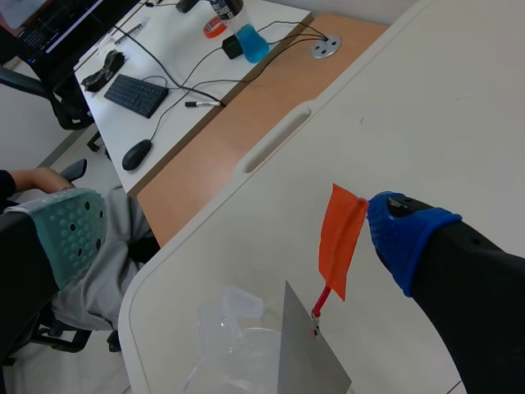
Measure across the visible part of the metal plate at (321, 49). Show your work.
Physical span ≈ 7.3 cm
Opposite edges: (312, 53), (340, 39)
Span in pixels = √((340 - 312)² + (53 - 39)²) = 31 px
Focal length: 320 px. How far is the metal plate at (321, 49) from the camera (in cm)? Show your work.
Distance from the camera = focal length · physical span / span in pixels = 320 · 7.3 / 31 = 75.4 cm
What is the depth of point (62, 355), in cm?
160.0
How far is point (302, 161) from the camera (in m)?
0.338
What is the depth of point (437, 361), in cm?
20.4
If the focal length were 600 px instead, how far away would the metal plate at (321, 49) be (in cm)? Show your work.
Distance from the camera = focal length · physical span / span in pixels = 600 · 7.3 / 31 = 141.3 cm
